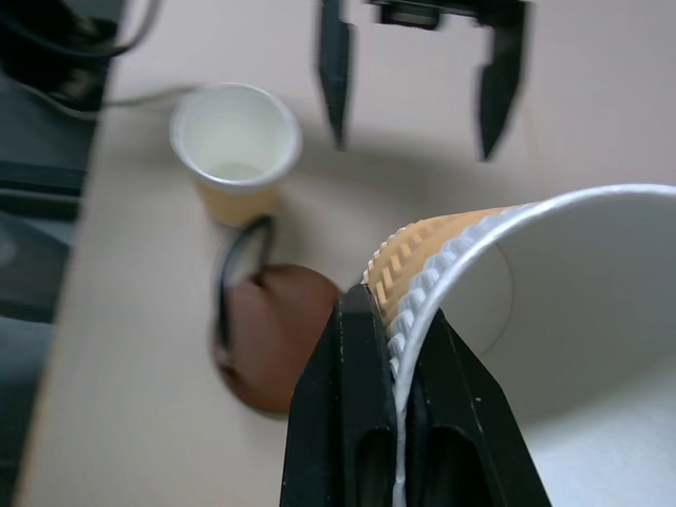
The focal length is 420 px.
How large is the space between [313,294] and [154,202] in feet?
0.464

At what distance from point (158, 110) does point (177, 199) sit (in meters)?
0.083

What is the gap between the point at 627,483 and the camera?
0.336 ft

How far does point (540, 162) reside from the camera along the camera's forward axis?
0.435 meters

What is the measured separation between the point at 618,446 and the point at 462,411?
0.073 meters

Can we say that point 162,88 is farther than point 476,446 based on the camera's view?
Yes

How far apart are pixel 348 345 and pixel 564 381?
8.2 cm

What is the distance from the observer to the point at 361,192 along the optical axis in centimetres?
36.5

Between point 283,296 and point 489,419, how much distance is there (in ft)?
0.862

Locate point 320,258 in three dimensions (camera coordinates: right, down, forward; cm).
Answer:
(-1.3, 0.3, 33.7)

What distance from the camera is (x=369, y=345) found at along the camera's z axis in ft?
0.219

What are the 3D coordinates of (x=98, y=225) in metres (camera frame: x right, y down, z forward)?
(-0.176, -0.022, 0.305)

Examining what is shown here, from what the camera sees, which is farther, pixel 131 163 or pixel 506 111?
pixel 131 163

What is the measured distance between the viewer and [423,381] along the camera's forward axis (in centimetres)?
6.3

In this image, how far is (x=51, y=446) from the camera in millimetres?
256

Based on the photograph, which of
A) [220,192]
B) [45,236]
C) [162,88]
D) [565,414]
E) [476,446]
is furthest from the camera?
[45,236]

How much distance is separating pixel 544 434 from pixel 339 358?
0.081 meters

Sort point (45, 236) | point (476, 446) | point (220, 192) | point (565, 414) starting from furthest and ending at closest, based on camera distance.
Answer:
point (45, 236) > point (220, 192) > point (565, 414) > point (476, 446)

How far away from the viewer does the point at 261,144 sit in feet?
1.020

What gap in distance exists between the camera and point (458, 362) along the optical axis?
6.6 centimetres

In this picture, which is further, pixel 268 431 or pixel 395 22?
pixel 268 431

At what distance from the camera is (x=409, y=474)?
0.063 m

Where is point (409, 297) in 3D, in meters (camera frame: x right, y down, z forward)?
(0.012, 0.007, 0.072)
